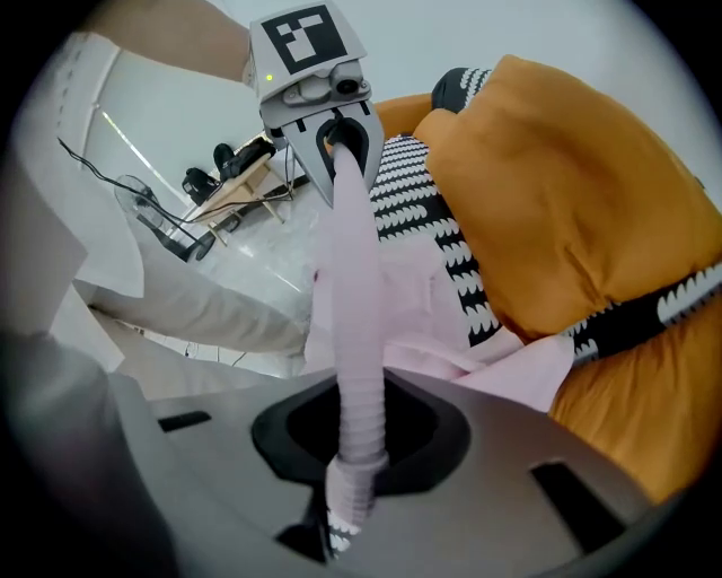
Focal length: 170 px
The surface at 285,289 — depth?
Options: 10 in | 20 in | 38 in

38 in

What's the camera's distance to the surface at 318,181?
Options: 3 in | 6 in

6 in

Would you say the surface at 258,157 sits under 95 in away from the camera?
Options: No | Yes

Yes

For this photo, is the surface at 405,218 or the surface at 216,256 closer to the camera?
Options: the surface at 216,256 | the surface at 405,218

the surface at 405,218

